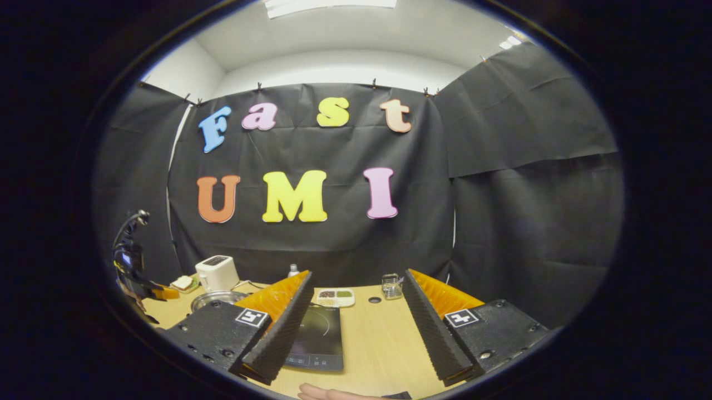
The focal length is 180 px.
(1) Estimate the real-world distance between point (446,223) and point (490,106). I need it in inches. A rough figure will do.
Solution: 31 inches
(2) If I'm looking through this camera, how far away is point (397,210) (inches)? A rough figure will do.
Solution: 38 inches
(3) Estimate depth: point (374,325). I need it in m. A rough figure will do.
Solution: 0.46 meters
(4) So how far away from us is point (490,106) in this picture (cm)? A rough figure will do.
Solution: 56 centimeters
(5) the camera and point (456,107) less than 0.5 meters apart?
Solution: no
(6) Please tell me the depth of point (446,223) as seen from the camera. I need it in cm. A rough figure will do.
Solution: 95 centimeters
